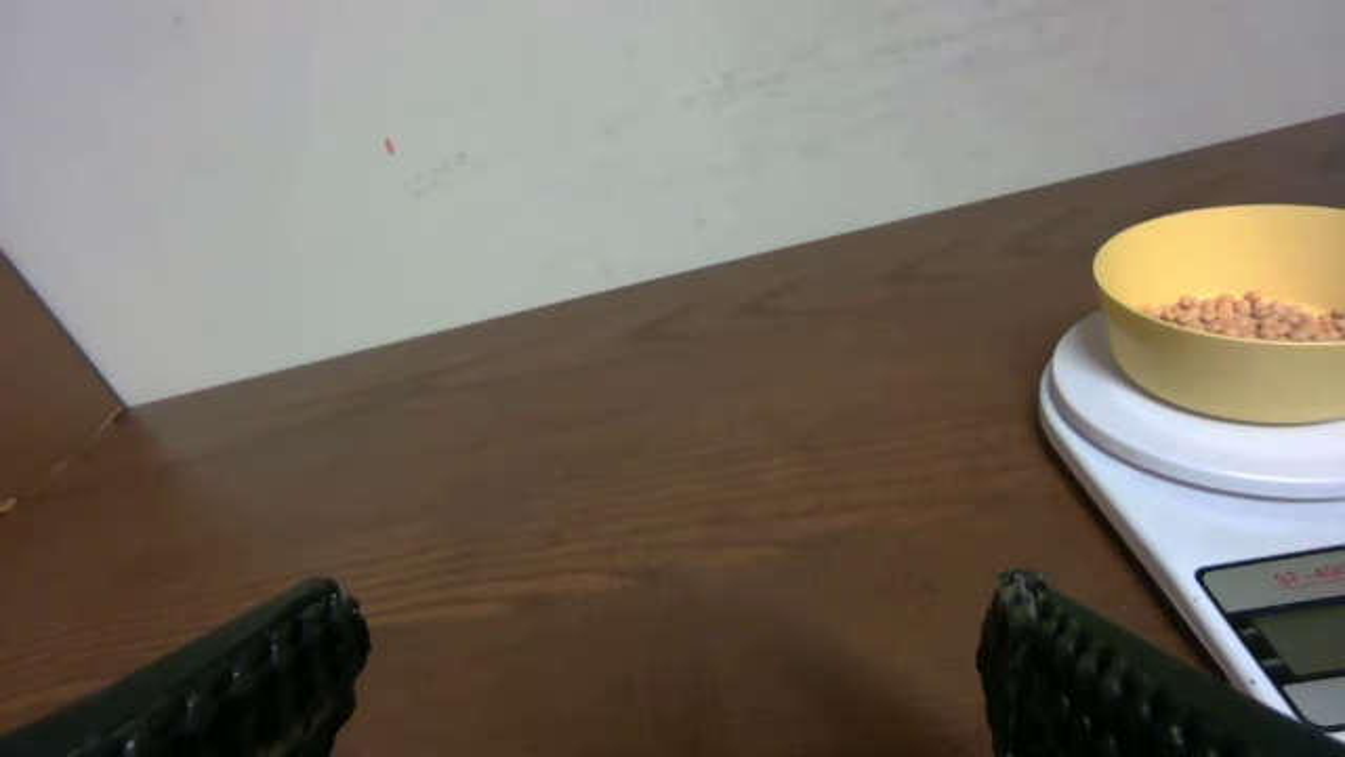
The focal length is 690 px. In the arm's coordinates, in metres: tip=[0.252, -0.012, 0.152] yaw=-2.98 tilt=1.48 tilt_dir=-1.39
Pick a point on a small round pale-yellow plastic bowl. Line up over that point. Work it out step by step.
Small round pale-yellow plastic bowl: pixel (1268, 249)
Spot straight below the gripper: below the image
Gap right in the image: about 0.255 m
Gap up in the image: about 0.228 m
Image right, in the arm's axes = (cos(yaw), sin(yaw)) = (cos(-2.98), sin(-2.98)) = (-0.987, -0.161)
Image up, in the arm's axes = (-sin(yaw), cos(yaw)) = (0.161, -0.987)
Move = gap right * image right + gap up * image up = 0.255 * (-0.987, -0.161) + 0.228 * (0.161, -0.987) = (-0.215, -0.266) m
Goal = tip + move = (0.252, -0.012) + (-0.215, -0.266) = (0.037, -0.278) m
Length of the move = sqrt((-0.215)^2 + (-0.266)^2) = 0.342 m
Lined up already (within 0.02 m)? 0.342 >= 0.02, so no
